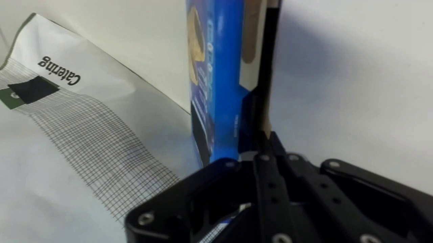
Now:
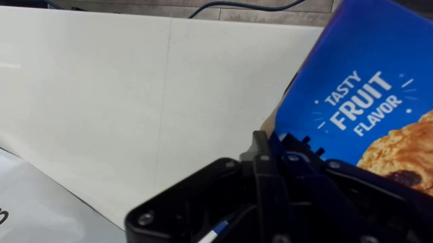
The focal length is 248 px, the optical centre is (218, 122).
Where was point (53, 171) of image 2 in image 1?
[106, 46]
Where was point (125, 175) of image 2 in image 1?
[161, 45]
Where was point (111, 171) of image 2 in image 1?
[150, 43]
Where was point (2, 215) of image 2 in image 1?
[77, 77]
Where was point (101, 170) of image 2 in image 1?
[142, 43]
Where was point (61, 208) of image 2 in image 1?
[115, 73]
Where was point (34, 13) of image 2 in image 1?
out of view
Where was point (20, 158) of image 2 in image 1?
[80, 36]
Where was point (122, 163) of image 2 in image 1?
[158, 35]
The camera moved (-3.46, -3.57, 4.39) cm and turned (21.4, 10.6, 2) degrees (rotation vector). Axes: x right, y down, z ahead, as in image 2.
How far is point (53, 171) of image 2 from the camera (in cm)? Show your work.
Same point in image 1: (106, 46)
Lens distortion: small
With the camera's turn undone = (106, 46) rotated by (-21.4, -10.6, -2) degrees = (50, 143)
Disparity in y = 143 - 171 = -28 px
Pixels from centre = 143 - 122 = 21 px
Depth = (focal length * move down - pixels from centre * move ahead) / disparity = (248 * (-3.57) - 21 * 4.39) / (-28) = (-885.36 - 92.19) / (-28) = -977.55 / (-28) = 34.9 cm
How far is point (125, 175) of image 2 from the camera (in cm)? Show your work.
Same point in image 1: (161, 45)
Lens distortion: small
With the camera's turn undone = (161, 45) rotated by (-21.4, -10.6, -2) degrees = (112, 141)
Disparity in y = 141 - 175 = -34 px
Pixels from centre = 141 - 122 = 19 px
Depth = (focal length * move down - pixels from centre * move ahead) / disparity = (248 * (-3.57) - 19 * 4.39) / (-34) = (-885.36 - 83.41) / (-34) = -968.77 / (-34) = 28.5 cm
